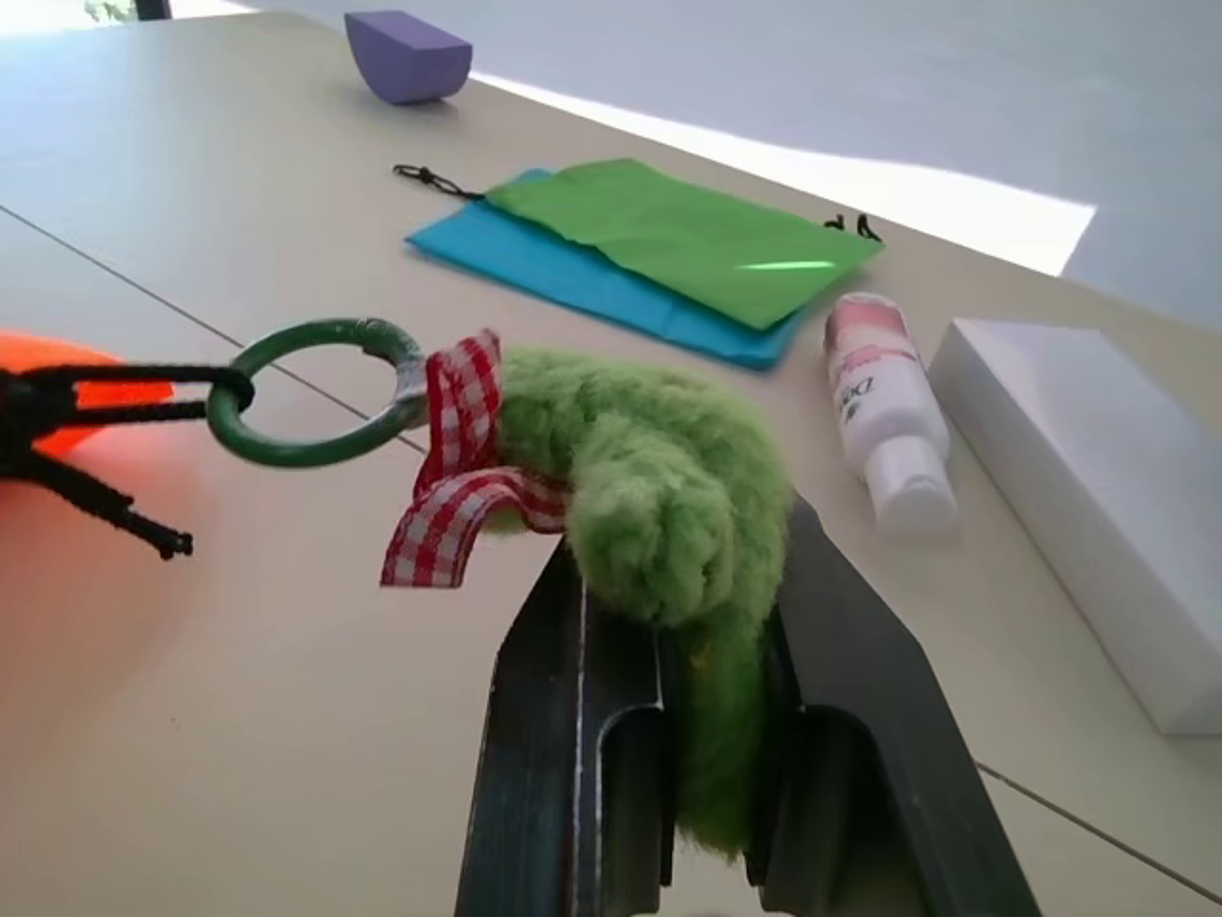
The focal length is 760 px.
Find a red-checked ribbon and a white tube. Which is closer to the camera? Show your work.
Red-checked ribbon: at (464, 486), depth ≈ 8.1 cm
White tube: at (892, 428), depth ≈ 28.8 cm
Depths: 8.1 < 28.8
Closer to the camera: red-checked ribbon
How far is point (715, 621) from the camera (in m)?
0.062
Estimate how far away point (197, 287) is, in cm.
34.5
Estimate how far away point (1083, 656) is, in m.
0.246
